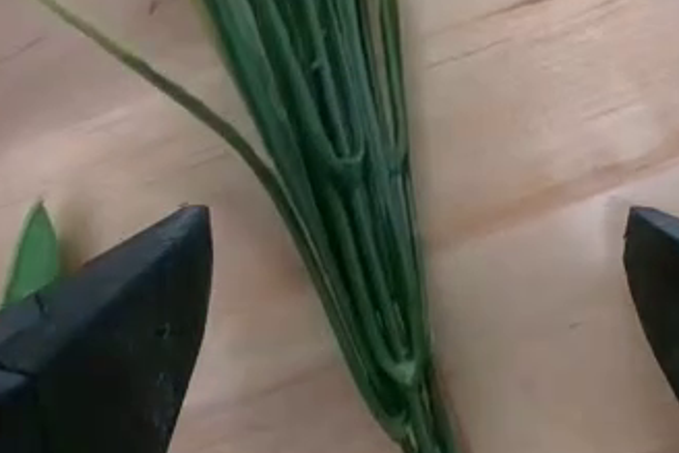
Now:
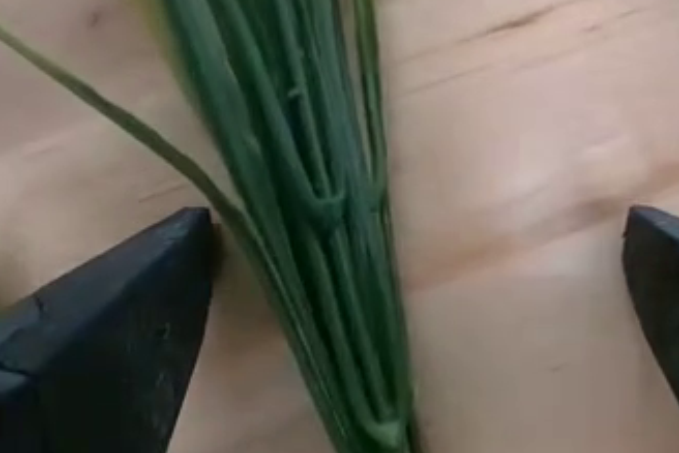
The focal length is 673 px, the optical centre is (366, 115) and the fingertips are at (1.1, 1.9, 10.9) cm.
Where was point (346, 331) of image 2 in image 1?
[367, 282]
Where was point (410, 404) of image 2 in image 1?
[427, 351]
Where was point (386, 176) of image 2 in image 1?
[407, 142]
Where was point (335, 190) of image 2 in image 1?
[354, 153]
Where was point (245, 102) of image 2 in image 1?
[274, 76]
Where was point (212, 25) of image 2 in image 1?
[245, 8]
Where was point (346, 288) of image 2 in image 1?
[366, 242]
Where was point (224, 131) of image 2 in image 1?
[256, 102]
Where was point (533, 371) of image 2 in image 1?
[551, 325]
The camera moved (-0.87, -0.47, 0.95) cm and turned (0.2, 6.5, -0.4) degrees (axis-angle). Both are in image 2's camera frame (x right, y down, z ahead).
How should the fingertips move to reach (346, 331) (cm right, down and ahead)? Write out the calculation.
Same point in image 1: (367, 282)
Lens distortion: small
Corrected for the turn = (367, 282) rotated by (-0.2, -6.5, 0.4) degrees = (289, 285)
Shift in x = 289 - 346 = -57 px
Pixels from centre = 289 - 366 = -77 px
Depth = (focal length * move right - pixels from centre * move ahead) / shift = (673 * (-0.87) - (-77) * 0.95) / (-57) = (-585.51 - (-73.15)) / (-57) = -512.36 / (-57) = 9.0 cm
Right of the camera = (x - centre x) * depth / focal length = (346 - 366) * 9.0 / 673 = -0.3 cm
Down from the camera = (y - centre y) * depth / focal length = (331 - 115) * 9.0 / 673 = 2.9 cm
Offset = (right, down, depth) - fingertips = (-0.3, 2.9, 9.0) - (1.1, 1.9, 10.9) = (-1.4, 1.0, -1.9) cm
Would closing now pinch that exact spot? yes
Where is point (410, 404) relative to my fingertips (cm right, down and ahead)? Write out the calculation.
Same point in image 1: (427, 351)
Lens distortion: small
Corrected for the turn = (427, 351) rotated by (-0.2, -6.5, 0.4) degrees = (349, 353)
Shift in x = 349 - 410 = -61 px
Pixels from centre = 349 - 366 = -17 px
Depth = (focal length * move right - pixels from centre * move ahead) / shift = (673 * (-0.87) - (-17) * 0.95) / (-61) = (-585.51 - (-16.15)) / (-61) = -569.36 / (-61) = 9.3 cm
Right of the camera = (x - centre x) * depth / focal length = (410 - 366) * 9.3 / 673 = 0.6 cm
Down from the camera = (y - centre y) * depth / focal length = (404 - 115) * 9.3 / 673 = 4.0 cm
Offset = (right, down, depth) - fingertips = (0.6, 4.0, 9.3) - (1.1, 1.9, 10.9) = (-0.5, 2.1, -1.6) cm
Would closing now pinch that exact spot? maybe
